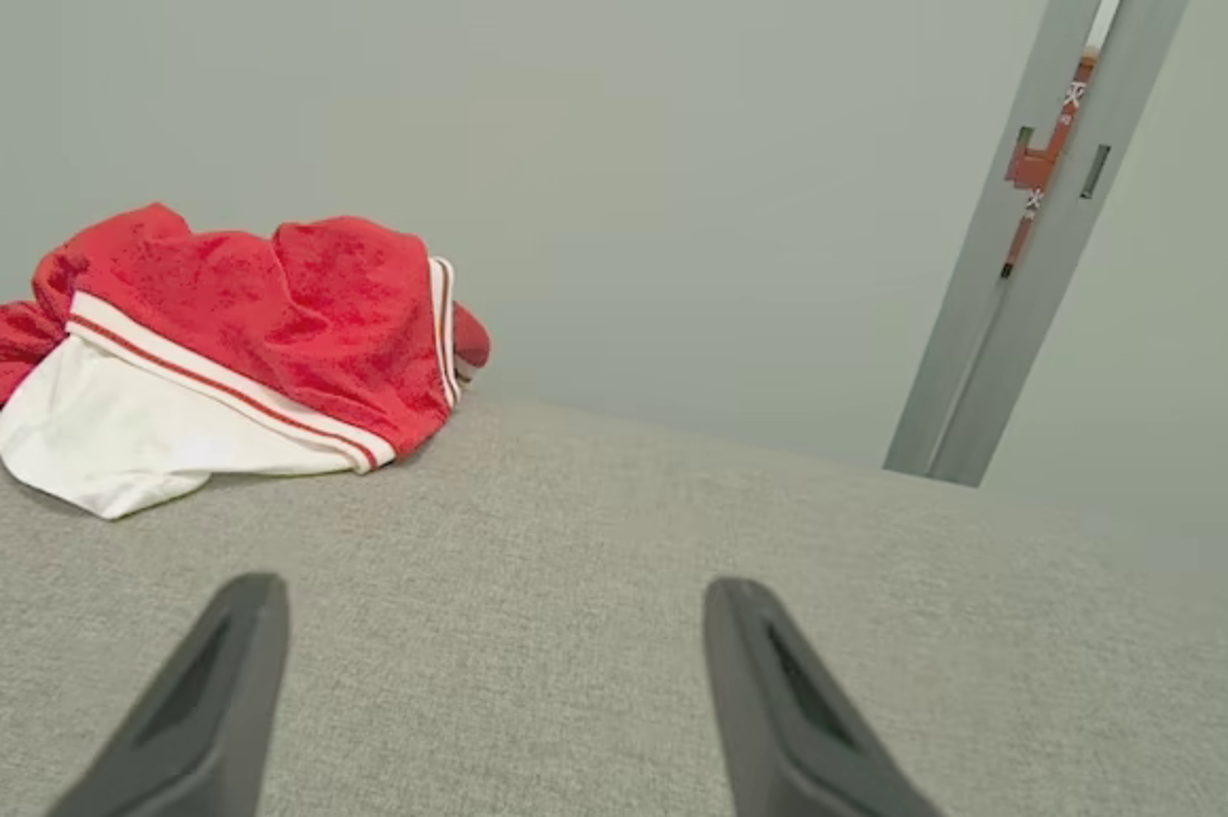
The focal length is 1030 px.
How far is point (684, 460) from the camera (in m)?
0.462
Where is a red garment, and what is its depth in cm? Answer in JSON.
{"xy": [303, 310], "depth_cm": 44.2}
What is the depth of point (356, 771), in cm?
26.9
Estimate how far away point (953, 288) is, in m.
0.723
